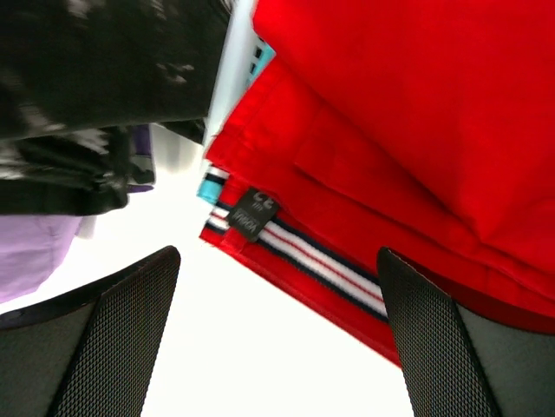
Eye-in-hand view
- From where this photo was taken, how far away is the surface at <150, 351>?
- roughly 11.8 centimeters
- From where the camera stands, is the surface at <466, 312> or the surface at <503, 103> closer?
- the surface at <466, 312>
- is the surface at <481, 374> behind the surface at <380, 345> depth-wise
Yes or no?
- no
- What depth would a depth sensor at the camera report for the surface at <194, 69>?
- roughly 20.2 centimeters
